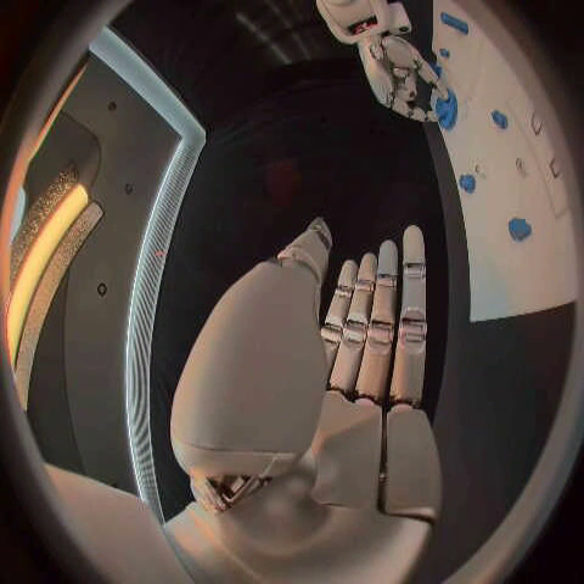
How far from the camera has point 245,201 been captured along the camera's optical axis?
847 millimetres

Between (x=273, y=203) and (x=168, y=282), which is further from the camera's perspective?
(x=168, y=282)

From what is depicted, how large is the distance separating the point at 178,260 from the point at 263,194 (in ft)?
2.547

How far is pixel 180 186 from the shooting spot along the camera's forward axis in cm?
121.6

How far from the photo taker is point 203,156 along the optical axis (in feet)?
4.124

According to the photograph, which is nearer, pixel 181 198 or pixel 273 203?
pixel 273 203

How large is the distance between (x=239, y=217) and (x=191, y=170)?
40.51 inches

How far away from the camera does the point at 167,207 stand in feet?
3.803

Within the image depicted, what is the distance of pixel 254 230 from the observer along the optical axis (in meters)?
0.772

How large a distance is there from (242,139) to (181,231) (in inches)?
29.51

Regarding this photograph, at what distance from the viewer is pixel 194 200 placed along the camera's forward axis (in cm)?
112.3

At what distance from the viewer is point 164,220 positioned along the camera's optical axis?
45.18 inches

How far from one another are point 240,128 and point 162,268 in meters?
1.142

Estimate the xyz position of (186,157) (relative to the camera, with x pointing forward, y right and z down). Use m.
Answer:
(1.237, -1.086, -1.092)

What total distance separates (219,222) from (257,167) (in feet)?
1.145

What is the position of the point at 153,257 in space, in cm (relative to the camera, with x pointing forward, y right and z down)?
(108.7, -119.3, -24.3)

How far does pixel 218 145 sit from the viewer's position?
3.854 feet

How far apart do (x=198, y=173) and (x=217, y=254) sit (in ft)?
2.936

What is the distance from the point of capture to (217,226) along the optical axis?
908 mm

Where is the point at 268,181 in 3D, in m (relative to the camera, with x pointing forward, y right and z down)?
(0.807, -0.141, -0.478)
